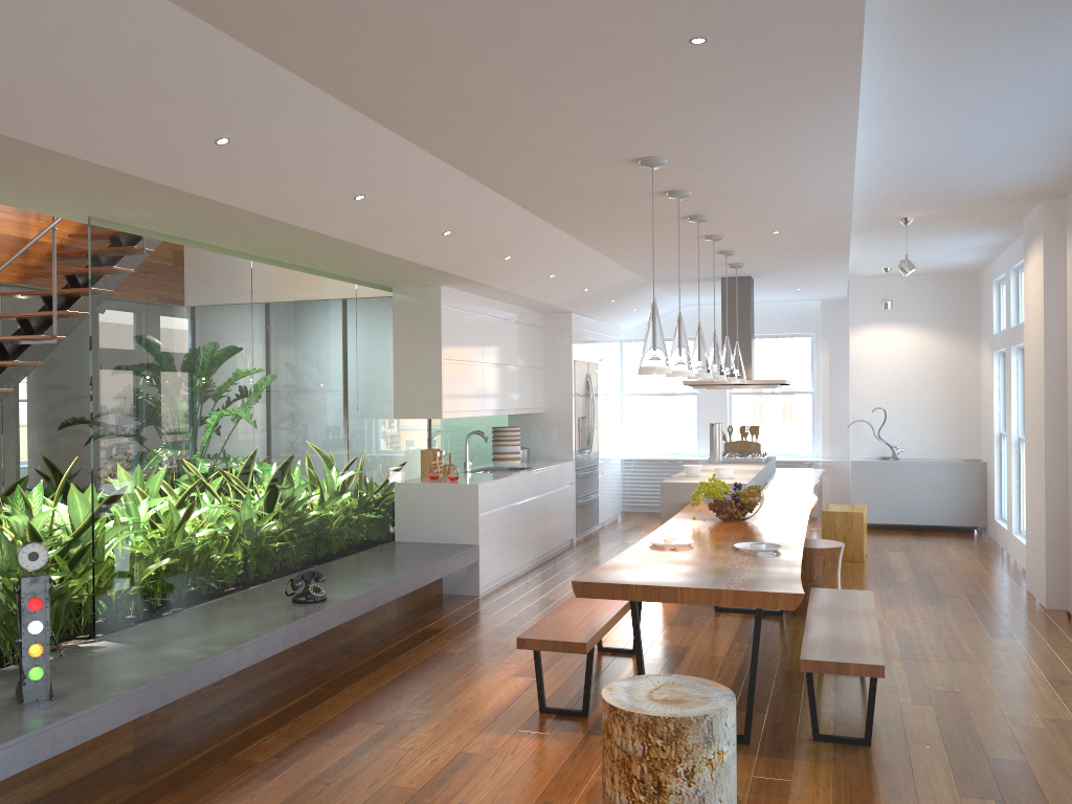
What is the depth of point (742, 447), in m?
9.09
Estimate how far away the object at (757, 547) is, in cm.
440.2
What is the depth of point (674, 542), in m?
4.57
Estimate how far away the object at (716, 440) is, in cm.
831.2
